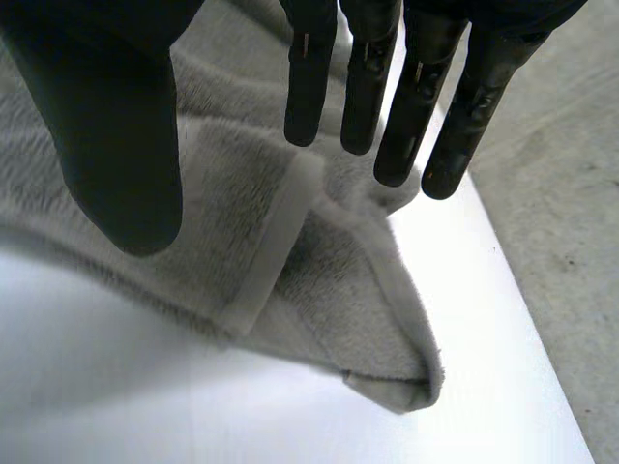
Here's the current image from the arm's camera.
Input: How far is the surface at [574, 108] to the surface at [478, 330]?
(a) 69.3 cm
(b) 20.7 cm
(c) 11.3 cm
(d) 37.8 cm
Output: (d) 37.8 cm
Input: Need depth of the surface at [609, 123] from the camera.
(a) 89.9 cm
(b) 51.6 cm
Output: (b) 51.6 cm
Input: Tell me the distance from the viewpoint to the surface at [565, 55].
(a) 56.4 cm
(b) 82.4 cm
Output: (a) 56.4 cm
Input: Is it the surface at [478, 330] or the surface at [574, 108] that's closer to the camera?
(a) the surface at [478, 330]
(b) the surface at [574, 108]
Output: (a) the surface at [478, 330]
Input: What is the distance between the surface at [597, 352] and the surface at [565, 55], measured point to point?
(a) 90.7 cm
(b) 192.3 cm
(c) 42.8 cm
Output: (c) 42.8 cm
